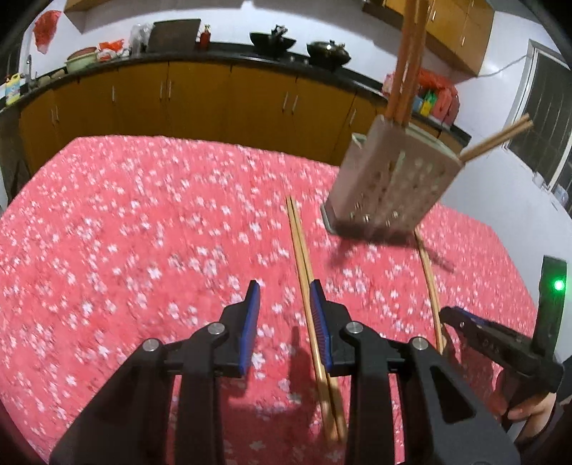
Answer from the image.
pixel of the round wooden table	can't see any round wooden table
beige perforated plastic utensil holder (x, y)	(390, 185)
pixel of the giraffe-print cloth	giraffe-print cloth not found
